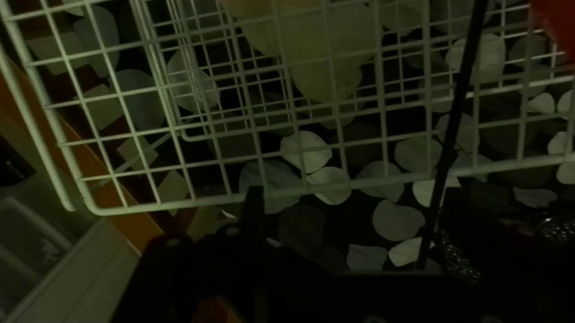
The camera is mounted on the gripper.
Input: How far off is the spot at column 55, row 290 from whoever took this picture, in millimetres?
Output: 1113 millimetres
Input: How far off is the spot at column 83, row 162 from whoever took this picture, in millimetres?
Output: 490 millimetres
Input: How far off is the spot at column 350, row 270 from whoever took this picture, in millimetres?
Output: 713 millimetres
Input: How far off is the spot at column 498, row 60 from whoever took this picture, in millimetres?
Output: 515 millimetres
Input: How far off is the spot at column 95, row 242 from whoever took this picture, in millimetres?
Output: 1318 millimetres
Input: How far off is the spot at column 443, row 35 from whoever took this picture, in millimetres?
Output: 502 millimetres
